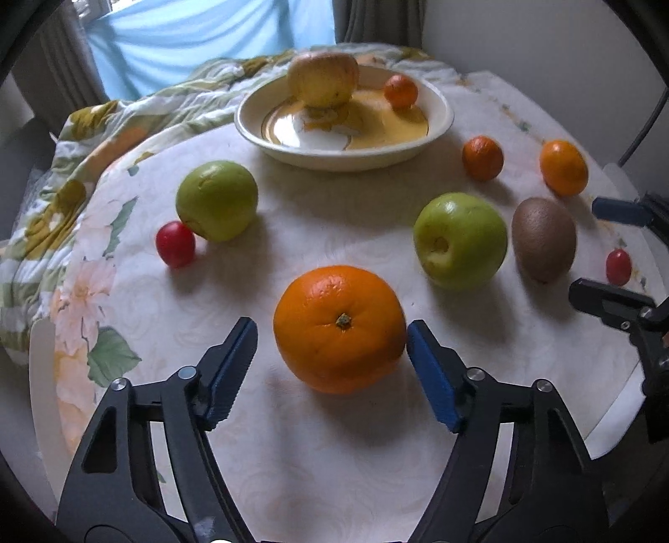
### is the brown kiwi left or right of the orange at <340, 325> in this picture?
Right

### Answer down or up: on screen, which way is the green apple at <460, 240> from the orange at <340, 325>?
Up

### To move the small red fruit at <175, 240> onto the spot where the brown kiwi at <542, 227> is, which way and how far in camera left/right, up/down and forward/back? I need it in cm.
Right by 23.1 cm, up by 0.8 cm, back by 2.5 cm

### The orange at <340, 325> is where the small red fruit at <175, 240> needs to go. Does it have to move closer to the camera or farther from the camera?
Closer

### To end up at the small red fruit at <175, 240>, should the green apple be nudged left or right?
Left

### Estimate the width of the orange at <340, 325>: is it above 3.6 cm?
Yes

